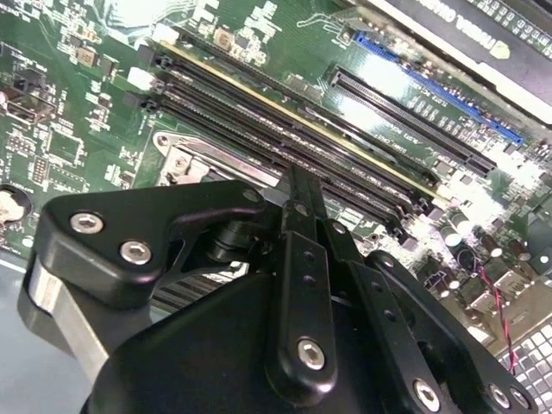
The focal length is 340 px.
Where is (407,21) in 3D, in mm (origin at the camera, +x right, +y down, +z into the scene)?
(32, -44, 82)

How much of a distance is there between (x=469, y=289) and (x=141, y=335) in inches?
7.93

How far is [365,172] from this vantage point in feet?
0.576

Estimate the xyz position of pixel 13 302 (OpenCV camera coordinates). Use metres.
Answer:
(-0.152, 0.057, 0.196)

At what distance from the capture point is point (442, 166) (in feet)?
0.564

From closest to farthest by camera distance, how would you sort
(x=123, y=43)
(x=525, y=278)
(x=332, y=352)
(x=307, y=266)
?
(x=332, y=352) → (x=307, y=266) → (x=123, y=43) → (x=525, y=278)

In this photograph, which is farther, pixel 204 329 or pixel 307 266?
pixel 307 266

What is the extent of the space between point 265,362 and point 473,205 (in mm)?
163

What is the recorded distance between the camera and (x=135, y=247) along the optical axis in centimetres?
7.3

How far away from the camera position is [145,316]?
0.235ft

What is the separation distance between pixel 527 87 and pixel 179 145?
0.464 ft

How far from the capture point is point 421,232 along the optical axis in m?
0.172

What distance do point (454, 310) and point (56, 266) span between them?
20.8 centimetres

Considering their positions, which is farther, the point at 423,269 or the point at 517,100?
the point at 423,269

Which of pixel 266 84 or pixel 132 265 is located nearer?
pixel 132 265

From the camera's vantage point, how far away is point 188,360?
6.0 centimetres

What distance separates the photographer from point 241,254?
0.368ft

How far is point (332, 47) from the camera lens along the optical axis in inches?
5.88

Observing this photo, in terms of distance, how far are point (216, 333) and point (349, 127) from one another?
12.4 cm

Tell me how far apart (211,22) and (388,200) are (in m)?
0.121

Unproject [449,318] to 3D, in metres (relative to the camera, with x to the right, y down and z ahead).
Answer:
(0.053, 0.035, 0.103)

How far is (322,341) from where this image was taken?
68mm

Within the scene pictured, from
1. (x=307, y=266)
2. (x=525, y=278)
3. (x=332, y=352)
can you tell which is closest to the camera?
(x=332, y=352)
